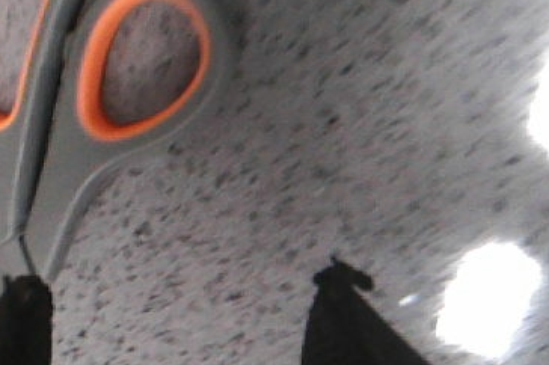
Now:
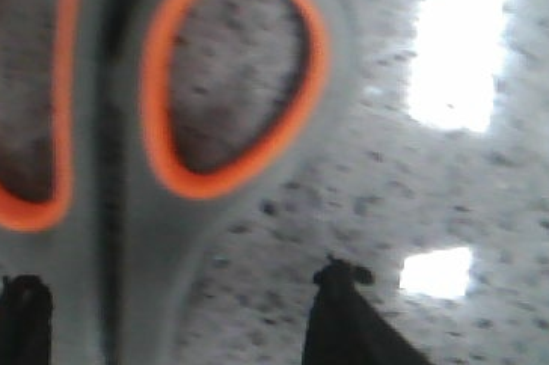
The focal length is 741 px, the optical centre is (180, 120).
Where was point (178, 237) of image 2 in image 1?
[83, 162]
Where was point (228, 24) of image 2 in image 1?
[162, 30]
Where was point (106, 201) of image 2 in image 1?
[45, 125]
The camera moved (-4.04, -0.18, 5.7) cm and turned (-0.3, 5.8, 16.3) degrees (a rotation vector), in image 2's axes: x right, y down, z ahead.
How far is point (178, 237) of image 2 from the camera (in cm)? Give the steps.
Same point in image 1: (83, 162)
Lens distortion: small
With the camera's turn undone = (83, 162) rotated by (0.3, -5.8, -16.3) degrees = (22, 196)
Shift in x = 22 - 178 = -156 px
Pixels from centre = 22 - 180 = -158 px
Depth = (focal length × move right - pixels from centre × move ahead) / shift = (741 × (-4.04) - (-158) × 5.7) / (-156) = (-2993.64 - (-900.6)) / (-156) = -2093.04 / (-156) = 13.4 cm
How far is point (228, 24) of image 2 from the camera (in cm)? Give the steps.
Same point in image 1: (162, 30)
Lens distortion: small
With the camera's turn undone = (162, 30) rotated by (0.3, -5.8, -16.3) degrees = (62, 45)
Shift in x = 62 - 228 = -166 px
Pixels from centre = 62 - 180 = -118 px
Depth = (focal length × move right - pixels from centre × move ahead) / shift = (741 × (-4.04) - (-118) × 5.7) / (-166) = (-2993.64 - (-672.6)) / (-166) = -2321.04 / (-166) = 14.0 cm
